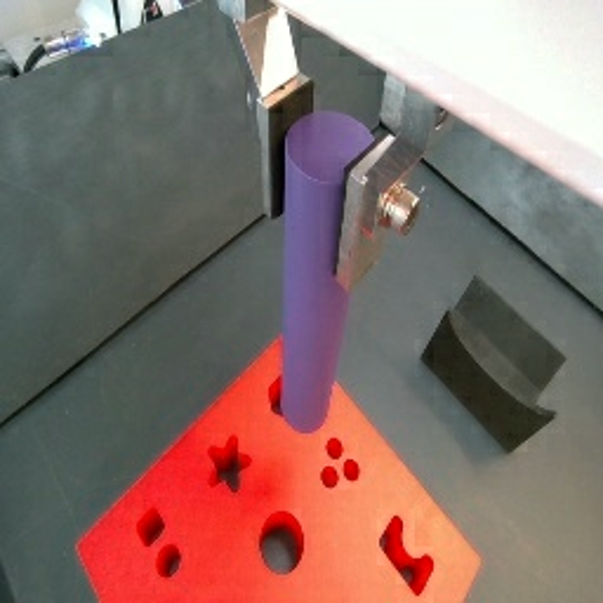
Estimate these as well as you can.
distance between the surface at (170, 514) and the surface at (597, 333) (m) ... 0.536
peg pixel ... (314, 274)
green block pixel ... green block not found
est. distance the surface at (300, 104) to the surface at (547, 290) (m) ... 0.499
